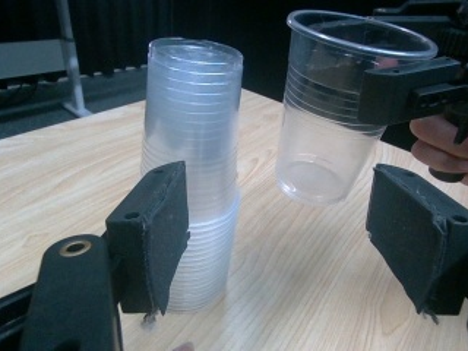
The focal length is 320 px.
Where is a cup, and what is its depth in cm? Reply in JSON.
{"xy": [345, 44], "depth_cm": 12.6}
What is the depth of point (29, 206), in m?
0.308
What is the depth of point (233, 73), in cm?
16.3
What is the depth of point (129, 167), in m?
0.389
